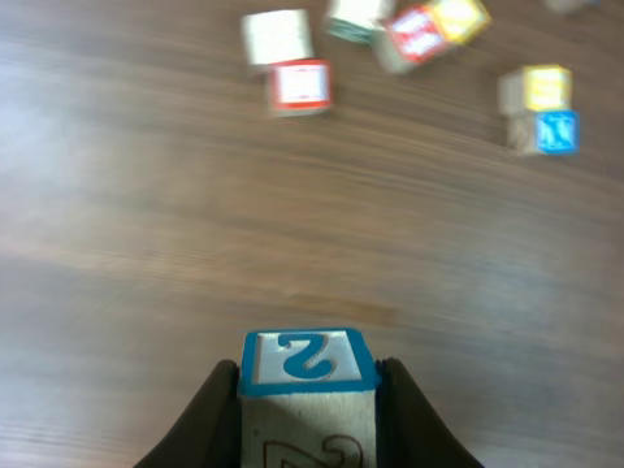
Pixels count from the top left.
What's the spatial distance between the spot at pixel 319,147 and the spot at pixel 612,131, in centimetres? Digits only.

24.6

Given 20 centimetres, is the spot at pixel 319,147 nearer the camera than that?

no

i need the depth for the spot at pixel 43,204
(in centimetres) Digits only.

28.0

